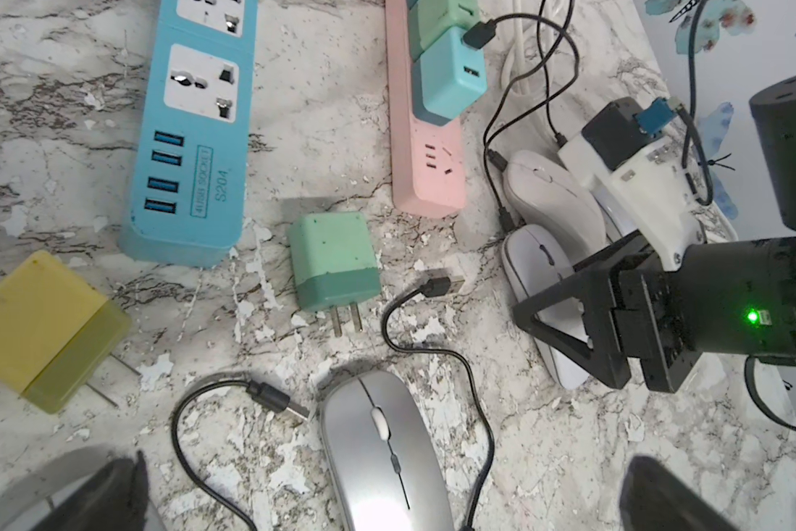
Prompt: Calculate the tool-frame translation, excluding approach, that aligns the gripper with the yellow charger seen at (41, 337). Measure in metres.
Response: left 0.123 m and down 0.035 m

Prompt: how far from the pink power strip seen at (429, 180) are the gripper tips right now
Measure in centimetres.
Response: 22.7 cm

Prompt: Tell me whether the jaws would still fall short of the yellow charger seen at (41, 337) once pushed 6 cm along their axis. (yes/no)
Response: yes

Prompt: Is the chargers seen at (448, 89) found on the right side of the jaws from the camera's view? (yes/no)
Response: yes

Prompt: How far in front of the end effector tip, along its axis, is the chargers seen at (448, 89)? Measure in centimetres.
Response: 22.9 cm

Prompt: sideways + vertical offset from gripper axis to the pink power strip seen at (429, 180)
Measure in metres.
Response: right 0.035 m and down 0.042 m

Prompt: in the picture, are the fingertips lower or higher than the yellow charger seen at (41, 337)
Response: lower

